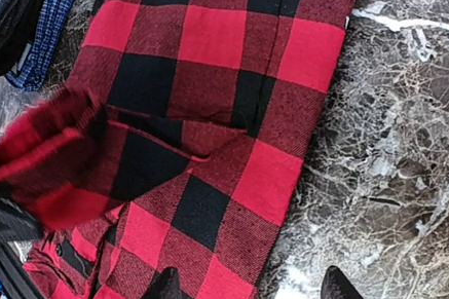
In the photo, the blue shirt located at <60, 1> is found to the left of the gripper.
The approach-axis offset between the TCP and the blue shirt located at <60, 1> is 319 millimeters.
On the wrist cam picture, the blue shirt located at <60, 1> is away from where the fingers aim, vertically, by 40 millimeters up.
